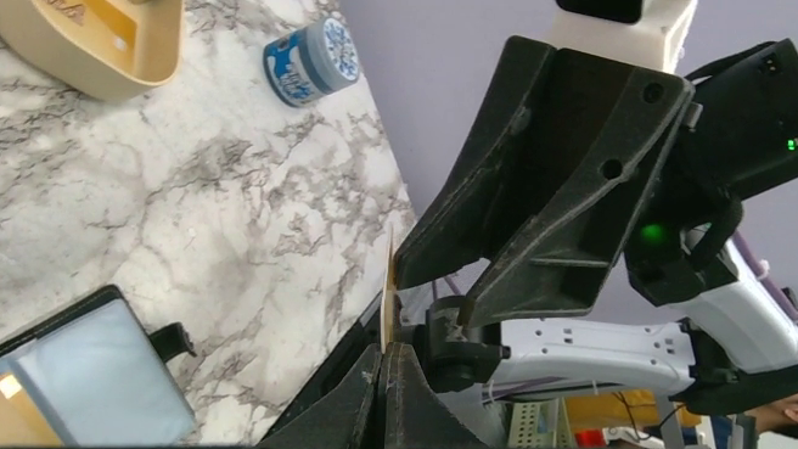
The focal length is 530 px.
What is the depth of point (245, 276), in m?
0.43
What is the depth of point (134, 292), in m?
0.33
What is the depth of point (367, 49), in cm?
71.8
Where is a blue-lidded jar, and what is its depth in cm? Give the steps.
Position in the image: (310, 60)
Opposite edges: (269, 81), (353, 44)
Size in pixels = sqrt((353 - 269)^2 + (81 - 44)^2) = 92 px
True size ≈ 9.0 cm
Depth = focal length * true size / size in pixels = 530 * 9.0 / 92 = 51.8 cm
